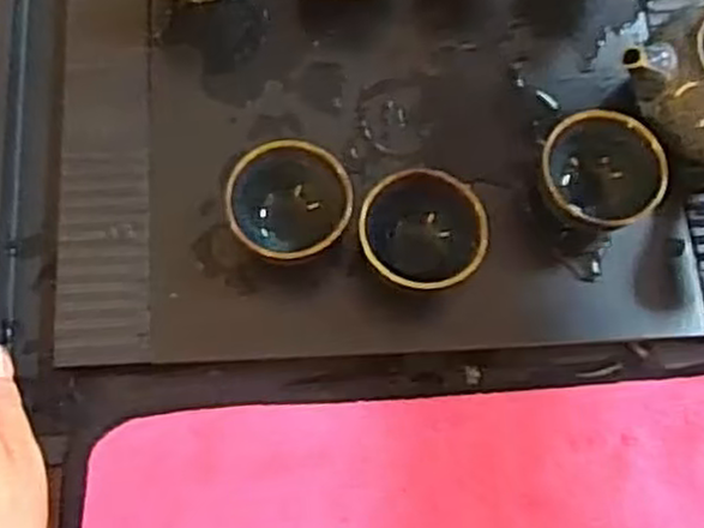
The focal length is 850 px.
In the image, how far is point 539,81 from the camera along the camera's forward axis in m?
0.513

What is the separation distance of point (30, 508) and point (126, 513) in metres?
0.044

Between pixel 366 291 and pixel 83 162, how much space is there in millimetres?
174

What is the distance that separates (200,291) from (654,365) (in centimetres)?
25.0

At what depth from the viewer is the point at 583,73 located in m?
0.511

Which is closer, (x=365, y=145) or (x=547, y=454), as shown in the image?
(x=547, y=454)

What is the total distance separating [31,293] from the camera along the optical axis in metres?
0.458

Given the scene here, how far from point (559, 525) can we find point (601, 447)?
4.3 centimetres

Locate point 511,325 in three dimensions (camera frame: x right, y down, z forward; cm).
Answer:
(8.8, 3.4, 47.5)

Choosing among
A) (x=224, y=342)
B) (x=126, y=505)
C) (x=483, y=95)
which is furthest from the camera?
(x=483, y=95)

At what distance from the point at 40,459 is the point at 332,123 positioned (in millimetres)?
240

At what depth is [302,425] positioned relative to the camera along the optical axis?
415 millimetres

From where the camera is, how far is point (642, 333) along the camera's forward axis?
46.2 centimetres

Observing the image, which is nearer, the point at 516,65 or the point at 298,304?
the point at 298,304

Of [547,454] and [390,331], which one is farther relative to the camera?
[390,331]

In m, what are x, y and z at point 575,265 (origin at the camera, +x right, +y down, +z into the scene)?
(0.123, 0.001, 0.476)

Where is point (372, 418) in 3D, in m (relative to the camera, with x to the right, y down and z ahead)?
(0.010, 0.076, 0.418)

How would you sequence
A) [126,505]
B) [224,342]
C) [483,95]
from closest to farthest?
1. [126,505]
2. [224,342]
3. [483,95]

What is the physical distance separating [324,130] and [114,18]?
146 millimetres

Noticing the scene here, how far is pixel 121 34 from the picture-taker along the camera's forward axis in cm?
50.2

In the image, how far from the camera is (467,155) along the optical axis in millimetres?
492

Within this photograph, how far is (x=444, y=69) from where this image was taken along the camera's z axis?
0.504 meters

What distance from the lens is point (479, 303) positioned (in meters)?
0.477
